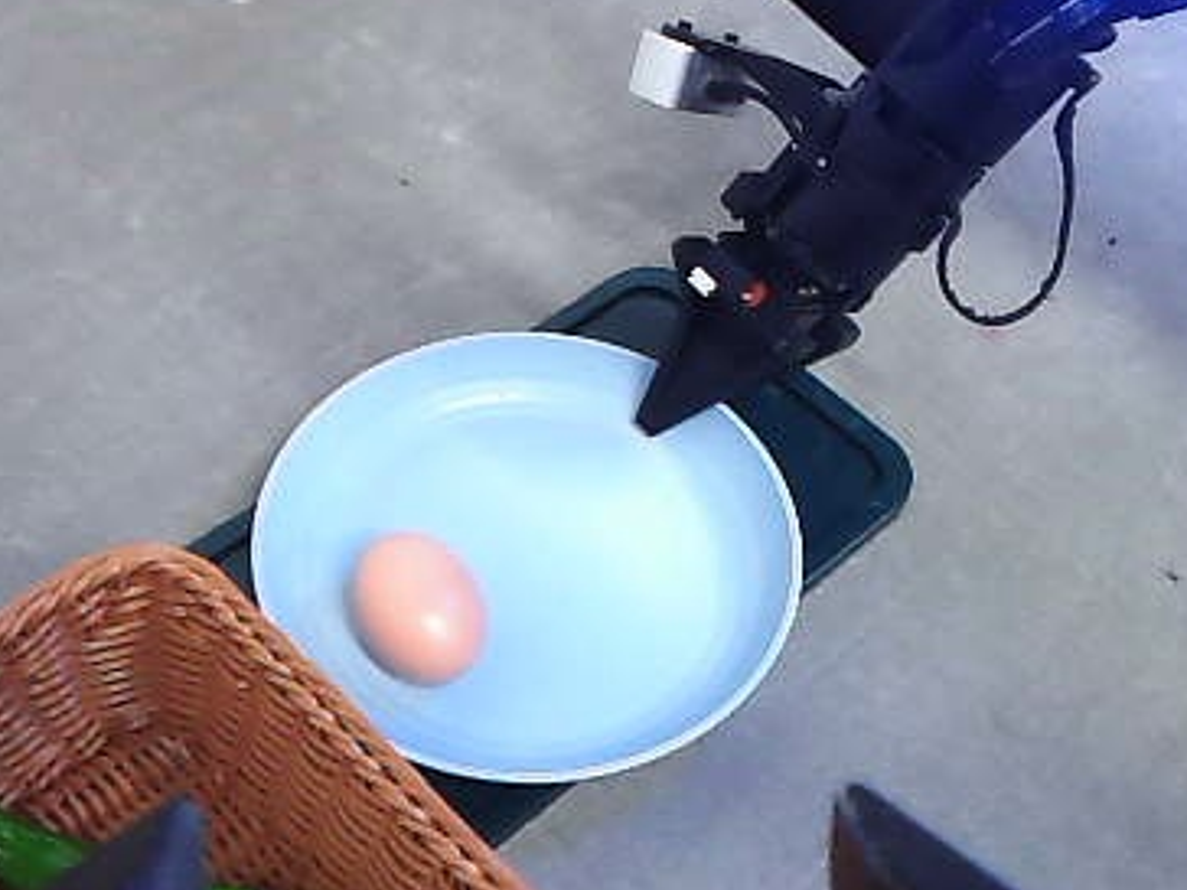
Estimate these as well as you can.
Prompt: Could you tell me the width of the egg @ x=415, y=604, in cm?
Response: 4.9 centimetres.

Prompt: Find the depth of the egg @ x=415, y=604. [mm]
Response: 537 millimetres.

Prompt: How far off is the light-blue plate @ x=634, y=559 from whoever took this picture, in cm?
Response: 58.2 centimetres.

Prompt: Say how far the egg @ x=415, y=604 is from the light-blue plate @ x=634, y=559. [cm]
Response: 9.5 centimetres.

